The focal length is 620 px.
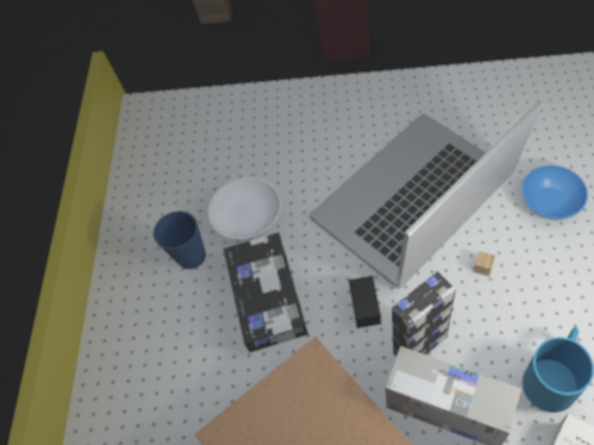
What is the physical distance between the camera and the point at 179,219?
107.2cm

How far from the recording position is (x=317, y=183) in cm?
116.2

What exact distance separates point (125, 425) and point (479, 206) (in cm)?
67.8

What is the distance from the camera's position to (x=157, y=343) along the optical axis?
1.039 metres

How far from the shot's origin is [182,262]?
42.23 inches

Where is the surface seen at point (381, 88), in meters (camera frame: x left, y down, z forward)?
(-0.175, -0.276, 1.266)

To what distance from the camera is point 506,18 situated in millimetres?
2361

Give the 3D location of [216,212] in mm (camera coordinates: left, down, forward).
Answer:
(143, -18, 1135)

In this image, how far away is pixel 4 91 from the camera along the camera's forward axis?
8.190ft

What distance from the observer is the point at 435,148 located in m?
1.154

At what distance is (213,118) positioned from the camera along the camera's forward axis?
128.3cm

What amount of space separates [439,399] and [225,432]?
30.3cm

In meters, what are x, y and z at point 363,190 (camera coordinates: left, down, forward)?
(-0.122, -0.058, 1.125)

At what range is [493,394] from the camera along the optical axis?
810 mm
